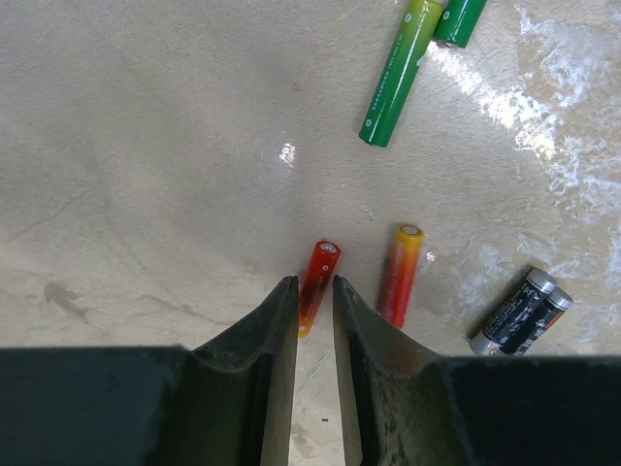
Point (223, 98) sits 0.13 m from the camera.
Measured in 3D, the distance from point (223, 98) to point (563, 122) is 0.11 m.
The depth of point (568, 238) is 0.14 m.
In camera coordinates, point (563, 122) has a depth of 0.12 m.
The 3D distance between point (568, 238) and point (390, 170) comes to 0.07 m.
